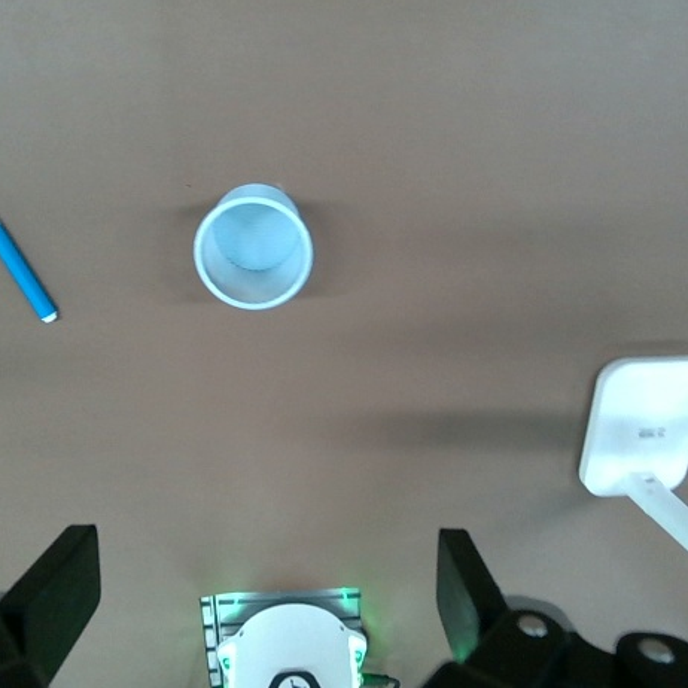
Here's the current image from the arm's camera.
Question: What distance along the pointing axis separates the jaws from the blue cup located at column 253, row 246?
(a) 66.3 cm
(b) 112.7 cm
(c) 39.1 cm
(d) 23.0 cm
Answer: (c)

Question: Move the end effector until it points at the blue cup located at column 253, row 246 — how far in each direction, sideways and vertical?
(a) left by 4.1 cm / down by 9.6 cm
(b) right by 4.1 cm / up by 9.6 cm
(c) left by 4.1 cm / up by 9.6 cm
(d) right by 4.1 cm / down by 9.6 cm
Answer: (c)

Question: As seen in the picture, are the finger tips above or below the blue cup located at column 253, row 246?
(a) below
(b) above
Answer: (a)

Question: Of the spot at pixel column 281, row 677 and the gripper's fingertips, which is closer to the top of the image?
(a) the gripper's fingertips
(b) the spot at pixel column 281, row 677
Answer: (a)

